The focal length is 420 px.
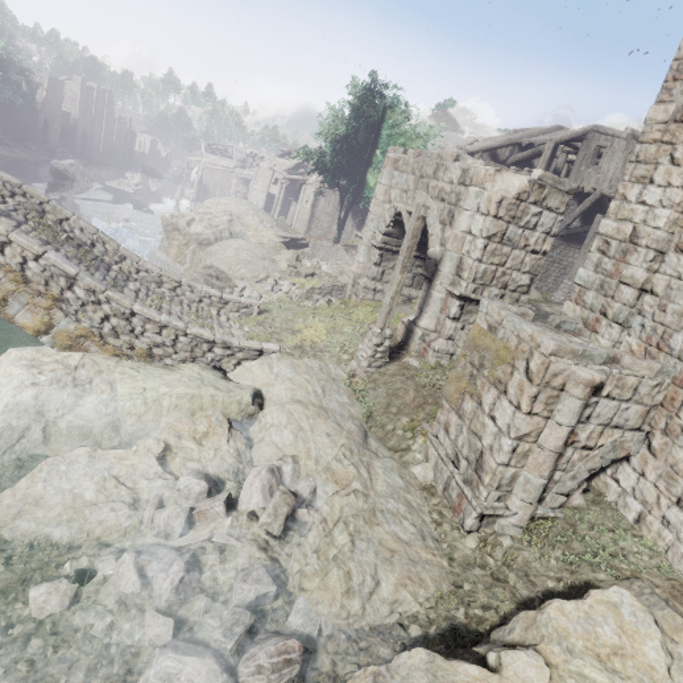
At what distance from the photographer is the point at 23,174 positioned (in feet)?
148

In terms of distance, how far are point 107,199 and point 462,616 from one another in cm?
4926

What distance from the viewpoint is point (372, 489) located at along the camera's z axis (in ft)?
27.0

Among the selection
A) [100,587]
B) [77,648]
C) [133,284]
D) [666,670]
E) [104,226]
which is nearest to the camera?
[666,670]

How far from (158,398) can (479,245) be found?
8997mm

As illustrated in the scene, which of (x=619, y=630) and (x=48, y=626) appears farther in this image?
(x=48, y=626)

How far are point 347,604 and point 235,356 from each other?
7464 millimetres

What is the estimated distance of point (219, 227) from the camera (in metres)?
27.1

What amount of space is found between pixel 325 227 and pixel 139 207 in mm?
23332

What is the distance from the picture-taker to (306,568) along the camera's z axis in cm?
668

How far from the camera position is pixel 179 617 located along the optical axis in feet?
20.2

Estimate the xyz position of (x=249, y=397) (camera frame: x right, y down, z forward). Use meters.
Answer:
(-2.16, 1.29, 10.14)

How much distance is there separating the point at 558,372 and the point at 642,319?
267cm

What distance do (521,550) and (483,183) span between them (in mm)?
9089

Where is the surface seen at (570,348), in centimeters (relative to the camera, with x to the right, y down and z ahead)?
(348, 9, 638)

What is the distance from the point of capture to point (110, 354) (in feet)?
36.1

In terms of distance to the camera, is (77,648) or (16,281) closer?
(77,648)

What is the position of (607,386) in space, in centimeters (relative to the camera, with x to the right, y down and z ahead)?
(432, 72, 683)

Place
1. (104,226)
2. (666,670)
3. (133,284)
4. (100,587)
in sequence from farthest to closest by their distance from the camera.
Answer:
(104,226) > (133,284) > (100,587) > (666,670)

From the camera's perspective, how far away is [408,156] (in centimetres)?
1540

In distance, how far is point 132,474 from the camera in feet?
26.2

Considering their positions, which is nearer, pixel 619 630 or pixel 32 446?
pixel 619 630

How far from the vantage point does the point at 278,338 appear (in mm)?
14335
